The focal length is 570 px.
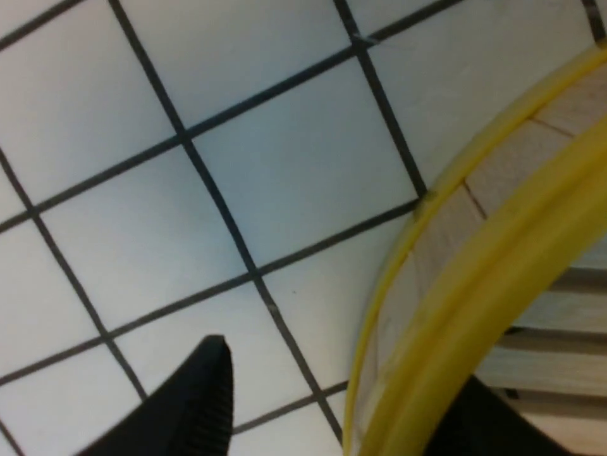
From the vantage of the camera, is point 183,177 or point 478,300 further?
point 183,177

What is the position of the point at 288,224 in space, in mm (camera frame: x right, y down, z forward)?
(-4, -1, 137)

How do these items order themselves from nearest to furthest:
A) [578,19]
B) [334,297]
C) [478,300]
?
1. [478,300]
2. [578,19]
3. [334,297]

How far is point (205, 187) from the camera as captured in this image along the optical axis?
136 mm

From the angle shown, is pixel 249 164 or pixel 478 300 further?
pixel 249 164

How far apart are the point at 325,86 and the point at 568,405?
0.099 m

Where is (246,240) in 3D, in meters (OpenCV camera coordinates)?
(-0.014, 0.003, 0.139)

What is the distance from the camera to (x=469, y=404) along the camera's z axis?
88 millimetres

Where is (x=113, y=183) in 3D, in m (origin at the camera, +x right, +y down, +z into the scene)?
(-0.046, -0.011, 0.138)

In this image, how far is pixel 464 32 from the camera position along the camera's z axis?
12.1 cm

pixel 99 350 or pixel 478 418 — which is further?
pixel 99 350

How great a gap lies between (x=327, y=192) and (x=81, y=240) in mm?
63

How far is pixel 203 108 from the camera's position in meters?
0.131

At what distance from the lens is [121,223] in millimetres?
141

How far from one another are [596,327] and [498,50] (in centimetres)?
6.8

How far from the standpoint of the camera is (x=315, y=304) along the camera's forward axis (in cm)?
14.2

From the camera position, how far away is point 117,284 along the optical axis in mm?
146

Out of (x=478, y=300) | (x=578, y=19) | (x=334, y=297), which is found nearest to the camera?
(x=478, y=300)

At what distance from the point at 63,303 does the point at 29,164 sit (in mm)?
37

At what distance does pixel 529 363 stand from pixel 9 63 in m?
0.142

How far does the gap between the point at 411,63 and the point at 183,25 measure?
0.051m

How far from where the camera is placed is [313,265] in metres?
0.139

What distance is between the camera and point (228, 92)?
0.424 feet
